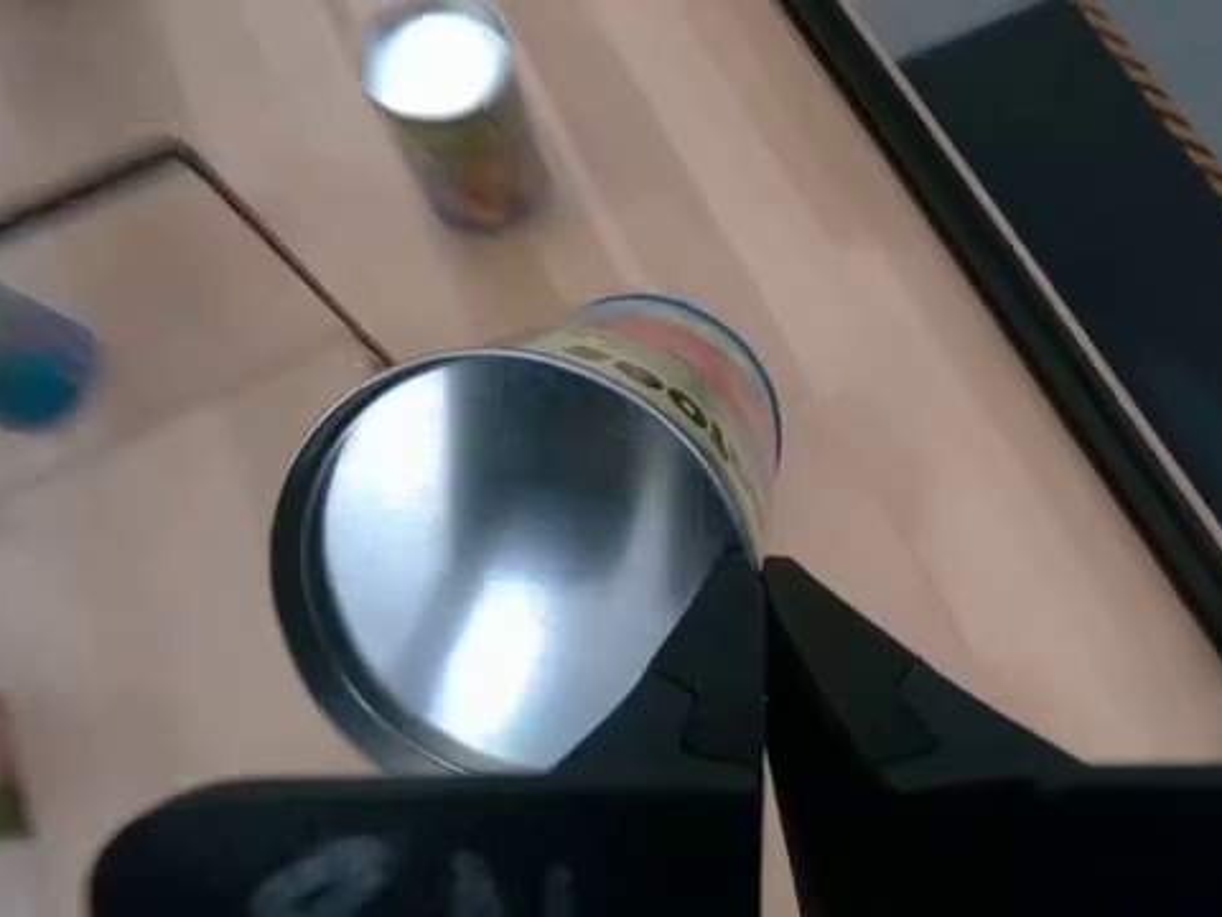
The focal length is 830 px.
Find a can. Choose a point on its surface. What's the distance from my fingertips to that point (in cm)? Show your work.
Where the fingertips would meet: at (761, 599), depth ≈ 10.9 cm
Can: at (436, 59), depth ≈ 36.4 cm
Forward = object depth - fingertip depth = 36.4 - 10.9 = 25.5 cm
Right of the fingertips ≈ -11.8 cm
Down from the fingertips ≈ -19.4 cm
Straight-line distance = √(forward² + right² + down²) = √(25.5² + (-11.8)² + (-19.4)²) = 34.1 cm
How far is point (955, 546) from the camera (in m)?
0.40
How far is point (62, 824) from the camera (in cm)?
33.4
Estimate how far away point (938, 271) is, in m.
0.43
